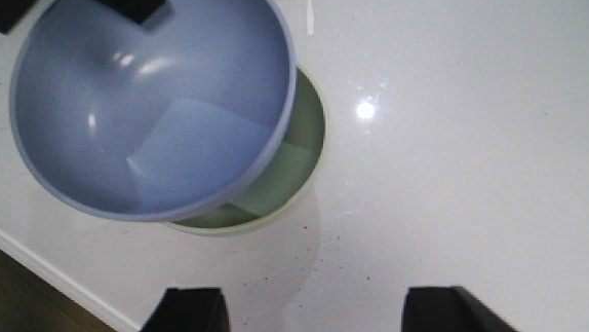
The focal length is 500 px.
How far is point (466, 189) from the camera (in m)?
0.351
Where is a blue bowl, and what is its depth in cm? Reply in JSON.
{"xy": [152, 87], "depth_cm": 29.4}
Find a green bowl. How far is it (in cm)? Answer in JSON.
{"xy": [286, 176], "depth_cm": 32.8}
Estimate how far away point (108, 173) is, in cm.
27.5
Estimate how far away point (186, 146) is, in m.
0.284
